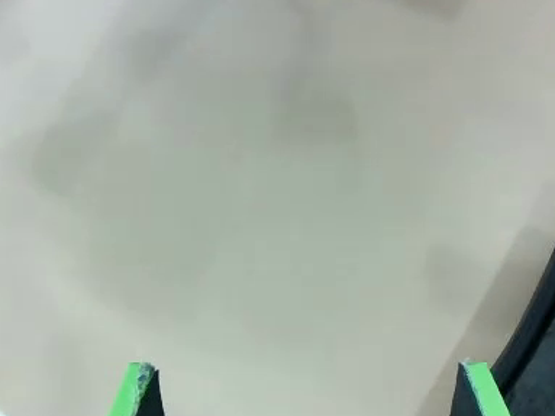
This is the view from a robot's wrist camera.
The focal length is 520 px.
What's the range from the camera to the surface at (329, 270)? roughly 34.4 cm
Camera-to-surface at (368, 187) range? roughly 34.8 cm
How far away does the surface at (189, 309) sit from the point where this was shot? roughly 36.3 cm
